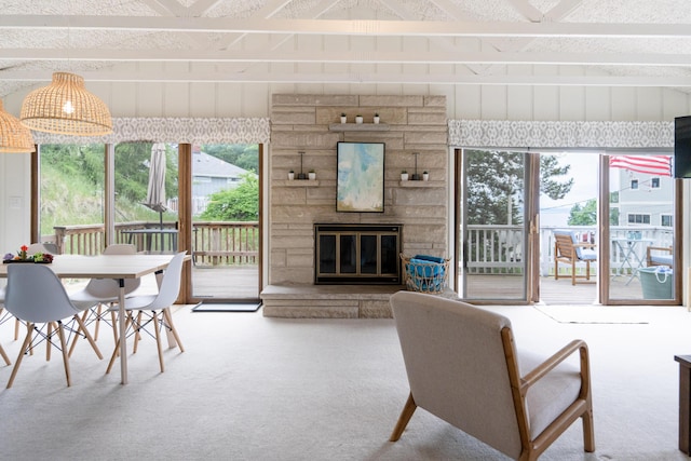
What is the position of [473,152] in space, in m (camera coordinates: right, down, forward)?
(1.56, -0.95, 5.77)

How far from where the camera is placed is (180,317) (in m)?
4.97

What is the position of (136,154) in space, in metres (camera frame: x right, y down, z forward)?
(-2.53, -0.91, 5.74)

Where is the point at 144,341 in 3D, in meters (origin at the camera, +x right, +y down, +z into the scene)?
(-1.71, 0.95, 4.04)

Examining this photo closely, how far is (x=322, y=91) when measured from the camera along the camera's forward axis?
560cm

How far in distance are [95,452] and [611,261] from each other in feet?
19.2

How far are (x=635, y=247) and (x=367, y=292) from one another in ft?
11.5

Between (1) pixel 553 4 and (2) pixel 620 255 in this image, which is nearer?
(1) pixel 553 4

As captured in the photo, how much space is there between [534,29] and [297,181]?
9.45 ft

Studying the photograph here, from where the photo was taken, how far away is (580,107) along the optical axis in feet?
18.6

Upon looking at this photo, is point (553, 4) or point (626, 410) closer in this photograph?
point (626, 410)

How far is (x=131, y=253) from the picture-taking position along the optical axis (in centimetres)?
425

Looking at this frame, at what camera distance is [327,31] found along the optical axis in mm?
3613

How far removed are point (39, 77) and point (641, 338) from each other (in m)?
6.33

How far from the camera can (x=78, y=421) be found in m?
2.53

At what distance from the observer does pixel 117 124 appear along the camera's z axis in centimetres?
554

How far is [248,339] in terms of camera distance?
4.15 metres

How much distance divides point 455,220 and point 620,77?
232 cm

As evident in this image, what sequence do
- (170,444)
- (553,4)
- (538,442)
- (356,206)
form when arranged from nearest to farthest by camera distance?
(538,442) → (170,444) → (553,4) → (356,206)

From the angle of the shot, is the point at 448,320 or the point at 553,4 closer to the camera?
the point at 448,320

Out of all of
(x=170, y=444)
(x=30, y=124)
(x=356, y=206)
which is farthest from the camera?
(x=356, y=206)

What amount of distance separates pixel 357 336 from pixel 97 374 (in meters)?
2.06

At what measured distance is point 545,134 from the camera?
18.4 ft
